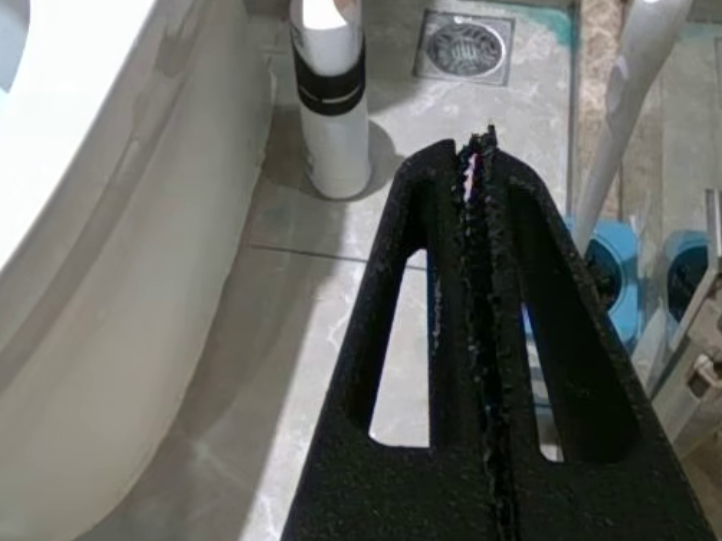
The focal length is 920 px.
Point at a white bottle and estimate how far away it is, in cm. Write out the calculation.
Position in the image: (334, 75)
Edge pixels: (294, 73), (366, 71)
Apparent size = √((366 − 294)² + (73 − 71)²) = 72 px
True size ≈ 5.8 cm
Distance from the camera = focal length × true size / apparent size = 920 × 5.8 / 72 = 74.1 cm
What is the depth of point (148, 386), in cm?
70.6
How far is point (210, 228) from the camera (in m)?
0.785
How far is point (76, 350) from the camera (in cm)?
59.6
